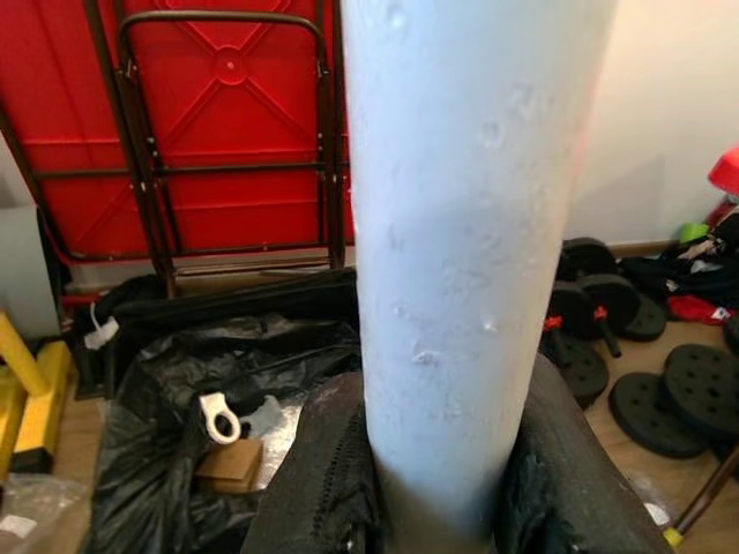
> Please report the distance between the lens and the pale handle pole at [461, 232]. No need to be exact. Reply in plain English.
The scene depth at the pale handle pole at [461, 232] is 7 centimeters.
> Say whether pixel [313, 299] sits closer to the lens than pixel [202, 254] does. (Y/N)
Y
> Could you estimate how far pixel [159, 150] is from the camera? No need to be exact. Reply in plain English.
Pixel [159, 150] has a depth from the camera of 89 centimeters.
> what is distance of pixel [500, 204] to the camera
No need to be exact. Reply in plain English.
Pixel [500, 204] sits 6 centimeters from the camera.
> How far away from the viewer does pixel [616, 380] sit? No need to be exact. Reply in plain English.
The range from the camera to pixel [616, 380] is 109 centimeters.
> please estimate depth for pixel [312, 327]
No need to be exact. Reply in plain English.
The distance from the camera to pixel [312, 327] is 85 centimeters.
> Pixel [594, 409] is how far from the camera? No need to be exact. Reply in plain English.
Seen from the camera, pixel [594, 409] lies at a depth of 103 centimeters.
